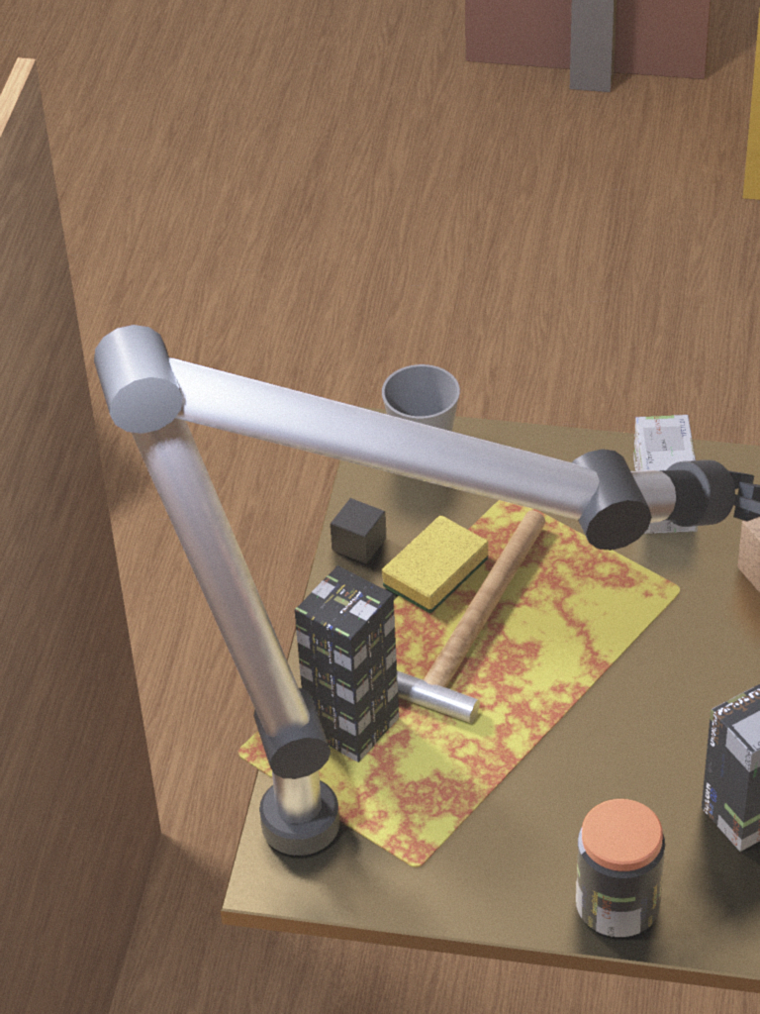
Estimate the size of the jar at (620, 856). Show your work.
Actual size ≈ 14.1 cm
Edges: (617, 936), (623, 799)
Size in the image = √((623 − 617)² + (936 − 799)²) = 137 px
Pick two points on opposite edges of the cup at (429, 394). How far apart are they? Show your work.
Actual size ≈ 8.8 cm
Edges: (384, 383), (457, 402)
Size in the image = √((457 − 384)² + (402 − 383)²) = 75 px
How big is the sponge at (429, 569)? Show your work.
Actual size ≈ 11.2 cm
Edges: (401, 597), (469, 531)
Size in the image = √((469 − 401)² + (597 − 531)²) = 95 px
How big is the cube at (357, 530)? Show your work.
Actual size ≈ 6.2 cm
Edges: (348, 556), (368, 505)
Size in the image = √((368 − 348)² + (556 − 505)²) = 55 px
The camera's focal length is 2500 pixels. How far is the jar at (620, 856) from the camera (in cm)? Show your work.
Distance = focal length × actual size / size in the image = 2500 × 14.1 / 137 = 257.3 cm
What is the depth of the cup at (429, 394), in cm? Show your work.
Distance = focal length × actual size / size in the image = 2500 × 8.8 / 75 = 293.3 cm
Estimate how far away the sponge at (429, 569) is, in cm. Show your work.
Distance = focal length × actual size / size in the image = 2500 × 11.2 / 95 = 294.7 cm
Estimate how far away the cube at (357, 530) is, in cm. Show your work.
Distance = focal length × actual size / size in the image = 2500 × 6.2 / 55 = 281.8 cm
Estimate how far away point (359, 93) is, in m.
5.00
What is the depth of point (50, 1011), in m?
3.22
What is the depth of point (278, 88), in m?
5.03
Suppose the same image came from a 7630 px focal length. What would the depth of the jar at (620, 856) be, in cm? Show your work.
Distance = focal length × actual size / size in the image = 7630 × 14.1 / 137 = 785.3 cm
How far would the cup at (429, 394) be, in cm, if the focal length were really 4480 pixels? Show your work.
Distance = focal length × actual size / size in the image = 4480 × 8.8 / 75 = 525.7 cm
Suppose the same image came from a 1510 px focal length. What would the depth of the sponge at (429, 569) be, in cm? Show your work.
Distance = focal length × actual size / size in the image = 1510 × 11.2 / 95 = 178.0 cm
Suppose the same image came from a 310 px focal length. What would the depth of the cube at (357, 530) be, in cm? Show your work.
Distance = focal length × actual size / size in the image = 310 × 6.2 / 55 = 34.9 cm
